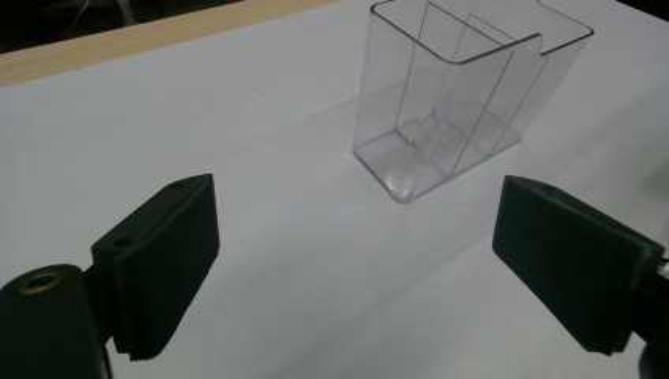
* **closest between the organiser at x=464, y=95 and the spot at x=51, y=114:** the organiser at x=464, y=95
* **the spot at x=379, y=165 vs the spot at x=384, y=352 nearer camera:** the spot at x=384, y=352
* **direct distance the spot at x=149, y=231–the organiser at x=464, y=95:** 14.6 centimetres
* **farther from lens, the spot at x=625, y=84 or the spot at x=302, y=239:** the spot at x=625, y=84
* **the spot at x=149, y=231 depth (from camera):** 7.0 centimetres
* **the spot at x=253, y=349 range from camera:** 16.5 centimetres
